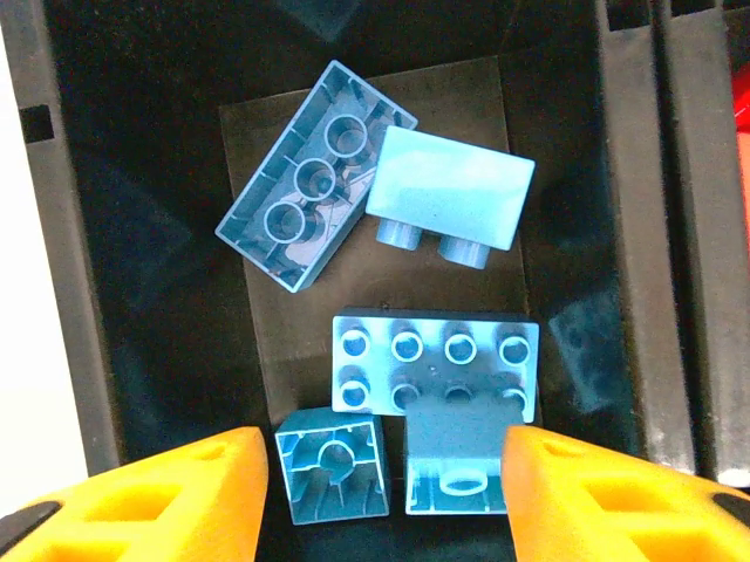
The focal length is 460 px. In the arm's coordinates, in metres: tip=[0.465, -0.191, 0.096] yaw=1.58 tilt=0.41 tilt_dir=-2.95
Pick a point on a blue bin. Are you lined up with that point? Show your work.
Blue bin: at (70, 294)
Going straight down, the gripper lands at: (395, 385)
Error right in the picture: about -0.063 m
Error up in the picture: about 0.034 m
Picture right, in the arm's axes = (cos(yaw), sin(yaw)) = (cos(1.58), sin(1.58)) = (-0.009, 1.000)
Picture up, in the arm's axes = (-sin(yaw), cos(yaw)) = (-1.000, -0.009)
Move = error right * picture right + error up * picture up = -0.063 * (-0.009, 1.000) + 0.034 * (-1.000, -0.009) = (-0.033, -0.063) m
Goal = tip + move = (0.465, -0.191) + (-0.033, -0.063) = (0.432, -0.254) m
Distance to move = sqrt((-0.033)^2 + (-0.063)^2) = 0.071 m
Lined up (within 0.02 m)? 0.071 >= 0.02, so no
